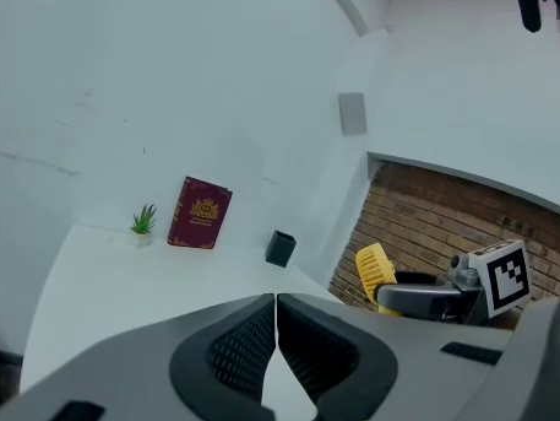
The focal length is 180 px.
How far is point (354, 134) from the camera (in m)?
0.90
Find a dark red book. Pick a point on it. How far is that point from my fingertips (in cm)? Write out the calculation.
Where the fingertips would meet: at (284, 290), depth ≈ 11.0 cm
Dark red book: at (204, 203), depth ≈ 56.3 cm
Ahead = object depth - fingertip depth = 56.3 - 11.0 = 45.3 cm
Right of the fingertips ≈ -22.3 cm
Down from the fingertips ≈ -5.9 cm
Straight-line distance = √(ahead² + right² + down²) = √(45.3² + (-22.3)² + (-5.9)²) = 50.8 cm
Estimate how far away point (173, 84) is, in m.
0.42
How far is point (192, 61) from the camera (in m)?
0.43
